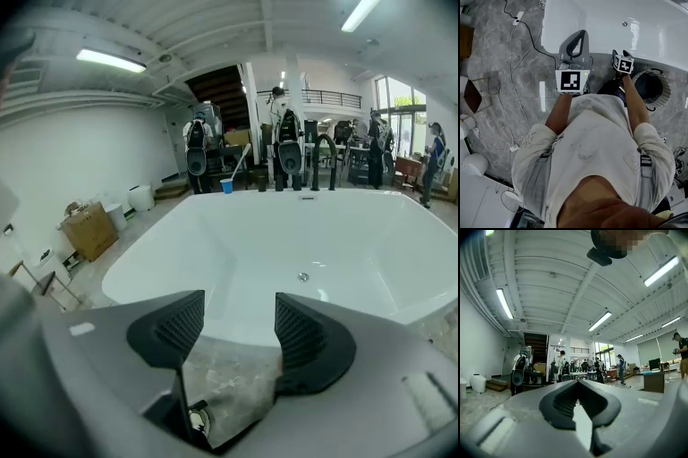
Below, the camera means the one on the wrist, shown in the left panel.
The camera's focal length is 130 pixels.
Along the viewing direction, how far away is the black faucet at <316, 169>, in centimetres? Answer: 57.9 centimetres
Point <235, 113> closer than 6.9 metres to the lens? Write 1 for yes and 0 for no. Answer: 1
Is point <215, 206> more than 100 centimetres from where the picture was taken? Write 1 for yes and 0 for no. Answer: 0
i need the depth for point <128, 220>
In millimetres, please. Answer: 2370 millimetres
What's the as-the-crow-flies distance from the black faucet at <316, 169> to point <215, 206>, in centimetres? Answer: 55.6 centimetres
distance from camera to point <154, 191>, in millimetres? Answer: 3256 millimetres
